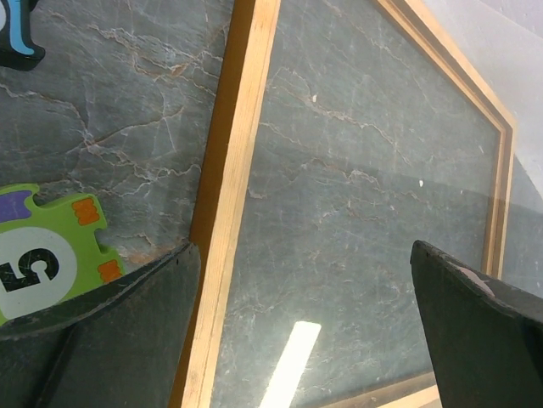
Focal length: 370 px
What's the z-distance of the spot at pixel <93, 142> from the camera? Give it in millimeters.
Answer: 157 millimeters
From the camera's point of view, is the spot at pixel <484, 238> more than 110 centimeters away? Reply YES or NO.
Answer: NO
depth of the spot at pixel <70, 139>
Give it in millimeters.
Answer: 152 millimeters
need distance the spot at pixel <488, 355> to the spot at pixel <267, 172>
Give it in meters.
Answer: 0.154 meters
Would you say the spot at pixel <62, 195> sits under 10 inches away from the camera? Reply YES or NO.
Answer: YES
